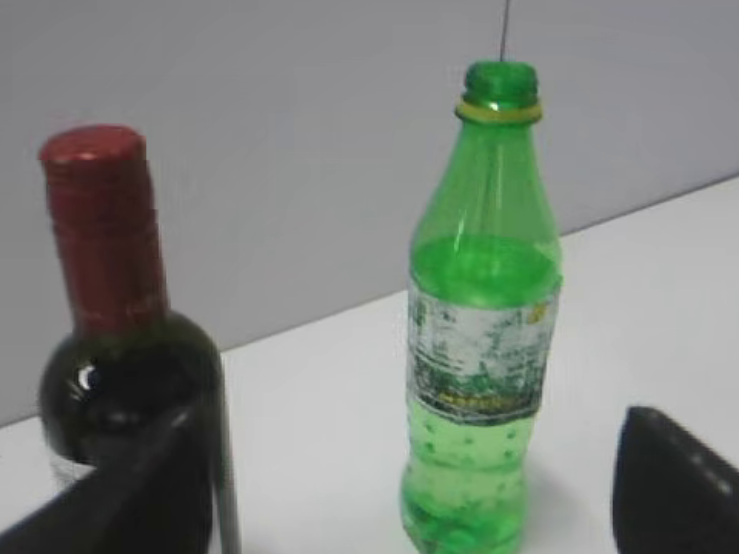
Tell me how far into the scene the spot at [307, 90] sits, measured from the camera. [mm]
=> 440 millimeters
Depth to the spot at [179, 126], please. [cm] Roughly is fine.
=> 40 centimeters
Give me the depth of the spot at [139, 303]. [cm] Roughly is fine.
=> 22 centimeters
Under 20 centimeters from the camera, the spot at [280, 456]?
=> No
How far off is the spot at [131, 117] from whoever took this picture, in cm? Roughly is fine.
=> 39 centimeters
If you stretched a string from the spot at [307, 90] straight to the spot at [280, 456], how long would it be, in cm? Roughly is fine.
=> 21 centimeters
